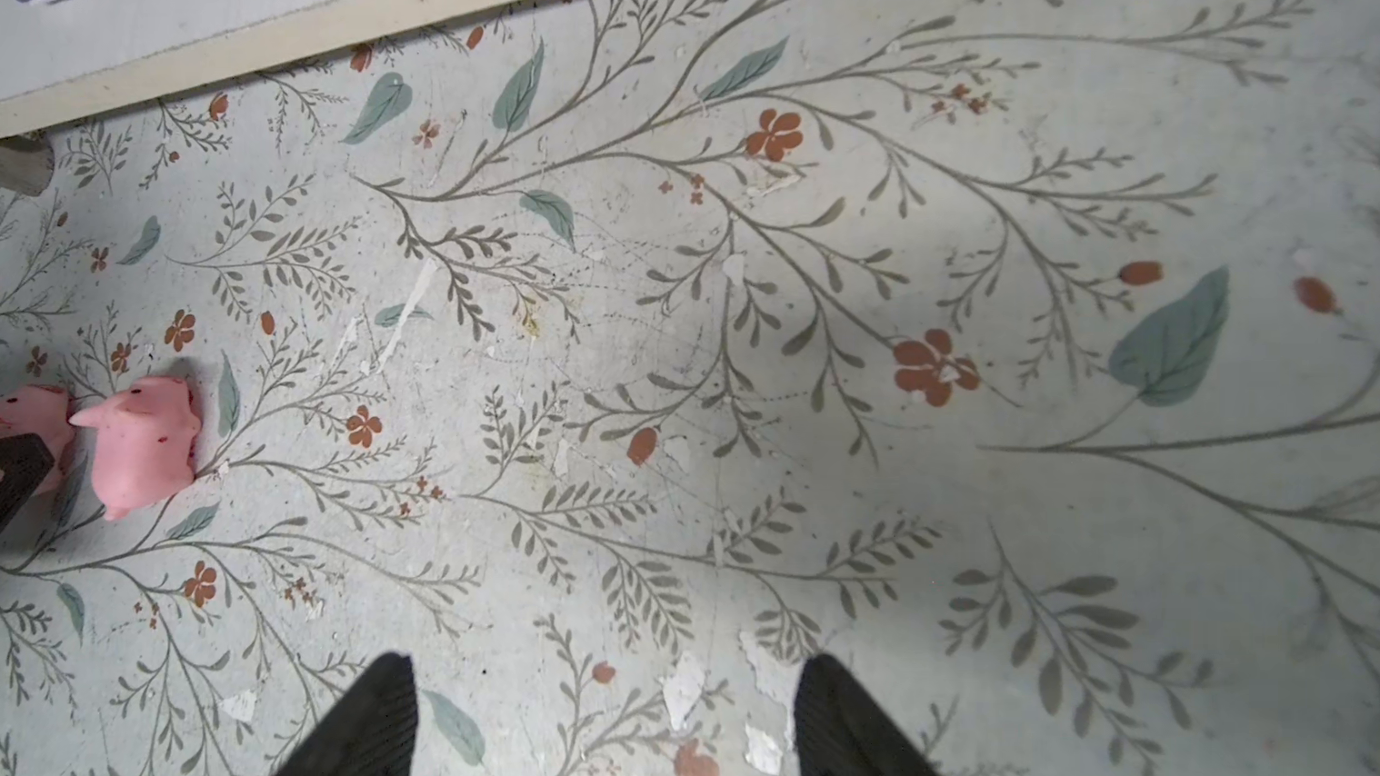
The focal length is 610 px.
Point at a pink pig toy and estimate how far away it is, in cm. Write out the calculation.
Location: (144, 422)
Edge pixels: (121, 392), (166, 497)
Size in pixels = √((166 − 121)² + (497 − 392)²) = 114 px
Actual size ≈ 3.9 cm
Depth = focal length × actual size / size in pixels = 610 × 3.9 / 114 = 20.9 cm
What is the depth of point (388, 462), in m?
0.208
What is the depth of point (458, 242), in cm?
21.3
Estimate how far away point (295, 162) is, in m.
0.247
